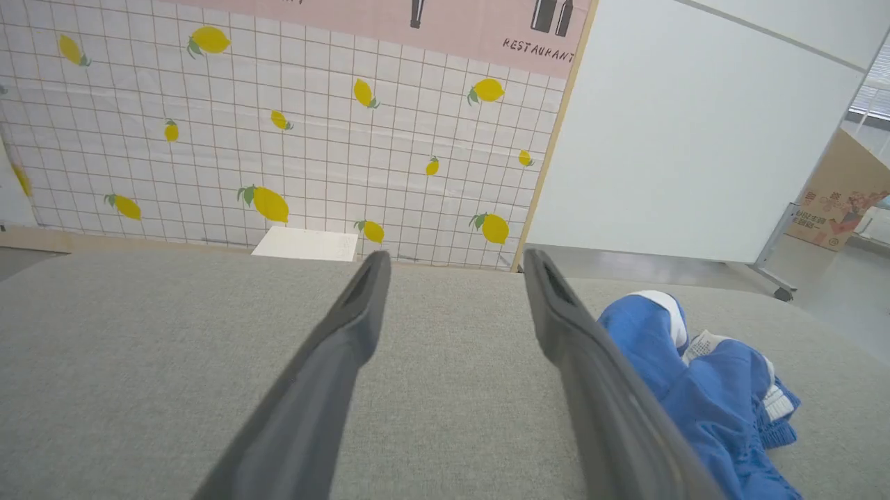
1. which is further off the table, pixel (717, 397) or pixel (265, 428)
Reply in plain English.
It's pixel (265, 428).
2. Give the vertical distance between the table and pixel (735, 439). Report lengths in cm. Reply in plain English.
Its height is 5.5cm.
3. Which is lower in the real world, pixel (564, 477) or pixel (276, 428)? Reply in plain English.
Pixel (564, 477) is lower.
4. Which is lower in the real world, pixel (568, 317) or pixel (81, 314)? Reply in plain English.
Pixel (81, 314) is lower.
